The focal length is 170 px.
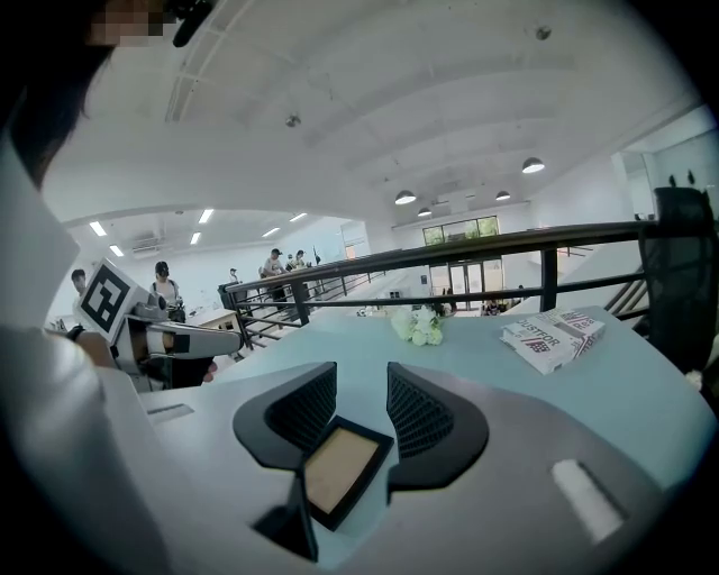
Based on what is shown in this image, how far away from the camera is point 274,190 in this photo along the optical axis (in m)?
2.645

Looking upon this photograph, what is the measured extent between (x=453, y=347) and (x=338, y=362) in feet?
1.023

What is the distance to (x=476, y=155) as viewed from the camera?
11.164 feet

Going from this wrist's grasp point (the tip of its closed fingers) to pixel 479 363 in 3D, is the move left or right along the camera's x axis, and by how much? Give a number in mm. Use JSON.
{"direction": "right", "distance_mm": 273}

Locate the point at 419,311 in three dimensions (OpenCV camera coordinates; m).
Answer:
(0.170, 0.090, 0.455)

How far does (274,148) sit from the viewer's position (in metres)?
2.367

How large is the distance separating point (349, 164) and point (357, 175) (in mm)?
551

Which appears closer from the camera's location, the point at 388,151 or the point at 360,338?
the point at 360,338

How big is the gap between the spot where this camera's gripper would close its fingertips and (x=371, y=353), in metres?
0.386

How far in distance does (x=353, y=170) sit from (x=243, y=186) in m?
2.981

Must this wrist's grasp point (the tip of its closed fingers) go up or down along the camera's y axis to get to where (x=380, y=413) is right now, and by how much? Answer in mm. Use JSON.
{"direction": "down", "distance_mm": 187}

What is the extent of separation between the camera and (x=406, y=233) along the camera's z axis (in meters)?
6.458

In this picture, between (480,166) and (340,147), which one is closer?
(340,147)

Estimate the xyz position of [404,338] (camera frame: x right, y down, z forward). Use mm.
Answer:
(137, 177, 481)

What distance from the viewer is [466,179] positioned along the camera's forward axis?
4405 millimetres

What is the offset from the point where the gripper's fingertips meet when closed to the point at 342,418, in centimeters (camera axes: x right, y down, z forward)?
(-2.3, 18.7, 13.6)

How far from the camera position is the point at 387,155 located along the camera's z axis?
3628 millimetres

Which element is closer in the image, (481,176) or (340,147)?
(340,147)

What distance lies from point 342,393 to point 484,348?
1.168ft

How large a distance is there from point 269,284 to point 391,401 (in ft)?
4.750

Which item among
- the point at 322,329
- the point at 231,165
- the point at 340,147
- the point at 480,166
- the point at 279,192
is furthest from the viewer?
the point at 480,166

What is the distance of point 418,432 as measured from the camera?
0.067 meters

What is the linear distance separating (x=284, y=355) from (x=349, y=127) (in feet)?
12.782

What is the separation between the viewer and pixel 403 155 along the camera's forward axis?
12.015ft

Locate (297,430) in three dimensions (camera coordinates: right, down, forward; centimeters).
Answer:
(-3.1, 7.6, 6.5)

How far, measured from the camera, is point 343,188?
4.118 metres

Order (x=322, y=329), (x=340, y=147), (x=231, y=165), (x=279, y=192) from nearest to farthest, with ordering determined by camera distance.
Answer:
(x=322, y=329), (x=231, y=165), (x=279, y=192), (x=340, y=147)
